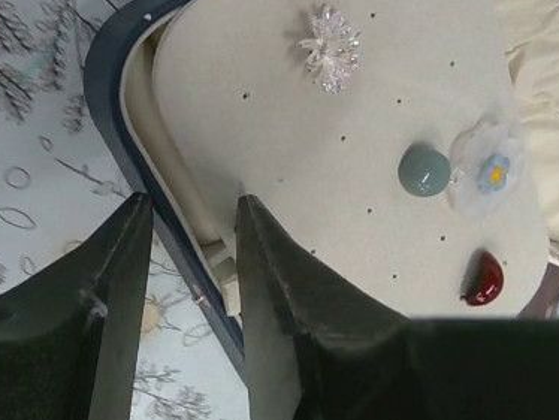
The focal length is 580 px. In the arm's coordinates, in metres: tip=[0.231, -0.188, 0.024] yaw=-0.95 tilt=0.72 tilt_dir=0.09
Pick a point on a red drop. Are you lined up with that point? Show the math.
Red drop: at (485, 284)
Going straight down, the gripper lands at: (186, 211)
Error right in the picture ≈ 0.097 m
Error up in the picture ≈ -0.036 m
Picture right, in the arm's axes = (cos(yaw), sin(yaw)) = (cos(-0.95), sin(-0.95)) = (0.582, -0.813)
Picture up, in the arm's axes = (-sin(yaw), cos(yaw)) = (0.813, 0.582)
Move = error right * picture right + error up * picture up = 0.097 * (0.582, -0.813) + (-0.036) * (0.813, 0.582) = (0.027, -0.100) m
Goal = tip + move = (0.231, -0.188) + (0.027, -0.100) = (0.258, -0.288) m
Length of the move = sqrt(0.027^2 + (-0.100)^2) = 0.104 m
Lined up (within 0.02 m)? 0.104 >= 0.02, so no
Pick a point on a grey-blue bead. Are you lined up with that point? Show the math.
Grey-blue bead: at (425, 168)
Going straight down, the gripper lands at: (186, 211)
Error right in the picture ≈ 0.067 m
Error up in the picture ≈ 0.006 m
Picture right, in the arm's axes = (cos(yaw), sin(yaw)) = (cos(-0.95), sin(-0.95)) = (0.582, -0.813)
Picture up, in the arm's axes = (-sin(yaw), cos(yaw)) = (0.813, 0.582)
Move = error right * picture right + error up * picture up = 0.067 * (0.582, -0.813) + 0.006 * (0.813, 0.582) = (0.044, -0.051) m
Goal = tip + move = (0.231, -0.188) + (0.044, -0.051) = (0.275, -0.239) m
Length of the move = sqrt(0.044^2 + (-0.051)^2) = 0.067 m
Lined up (within 0.02 m)? 0.067 >= 0.02, so no
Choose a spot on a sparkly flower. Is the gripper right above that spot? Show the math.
Sparkly flower: at (332, 60)
Going straight down, the gripper lands at: (186, 211)
Error right in the picture ≈ 0.037 m
Error up in the picture ≈ 0.038 m
Picture right, in the arm's axes = (cos(yaw), sin(yaw)) = (cos(-0.95), sin(-0.95)) = (0.582, -0.813)
Picture up, in the arm's axes = (-sin(yaw), cos(yaw)) = (0.813, 0.582)
Move = error right * picture right + error up * picture up = 0.037 * (0.582, -0.813) + 0.038 * (0.813, 0.582) = (0.052, -0.008) m
Goal = tip + move = (0.231, -0.188) + (0.052, -0.008) = (0.283, -0.196) m
Length of the move = sqrt(0.052^2 + (-0.008)^2) = 0.053 m
Lined up (within 0.02 m)? 0.053 >= 0.02, so no
